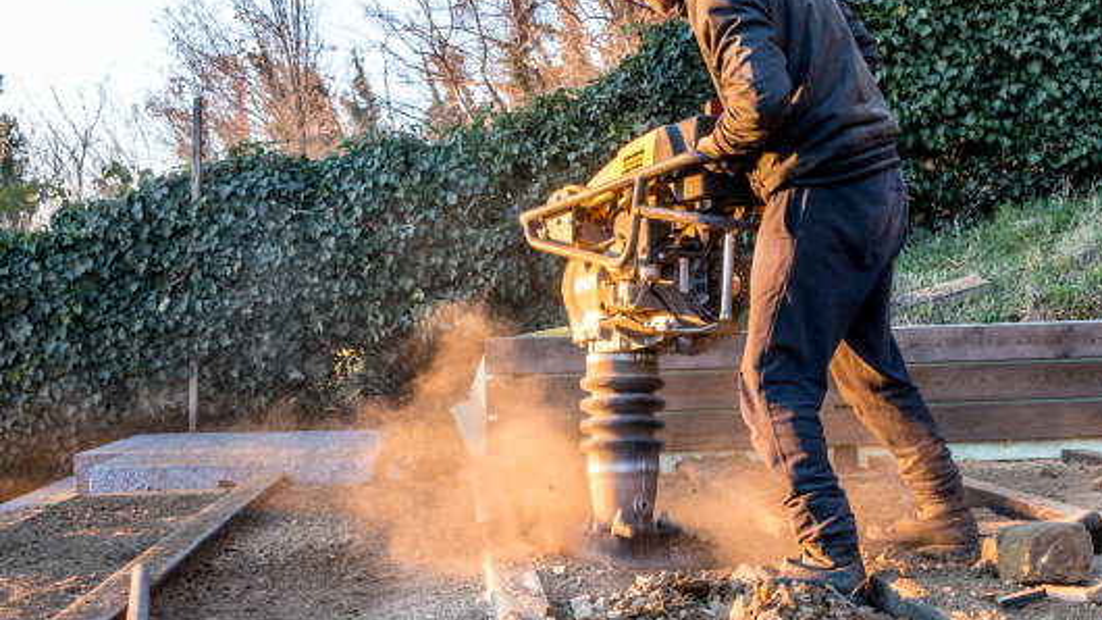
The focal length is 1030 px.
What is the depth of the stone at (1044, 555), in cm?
251.8
